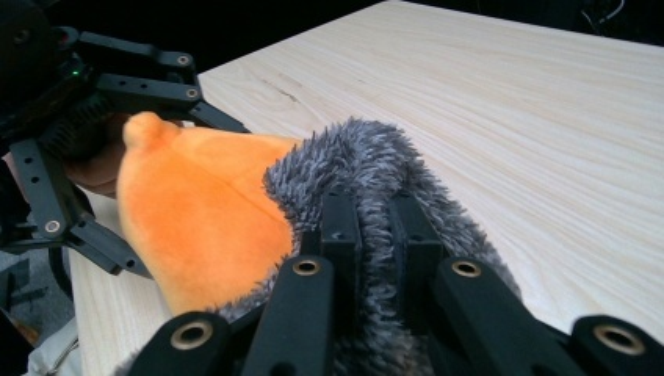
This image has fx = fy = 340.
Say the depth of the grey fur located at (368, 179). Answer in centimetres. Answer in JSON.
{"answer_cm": 10.4}
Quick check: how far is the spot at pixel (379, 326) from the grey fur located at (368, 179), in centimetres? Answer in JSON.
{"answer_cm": 4.4}
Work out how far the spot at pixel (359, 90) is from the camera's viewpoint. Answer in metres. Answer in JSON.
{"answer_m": 0.402}
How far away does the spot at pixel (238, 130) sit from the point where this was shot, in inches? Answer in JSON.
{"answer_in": 7.0}
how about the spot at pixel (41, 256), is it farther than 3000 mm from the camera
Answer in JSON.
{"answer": false}
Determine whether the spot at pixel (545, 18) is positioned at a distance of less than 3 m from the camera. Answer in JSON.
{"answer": true}
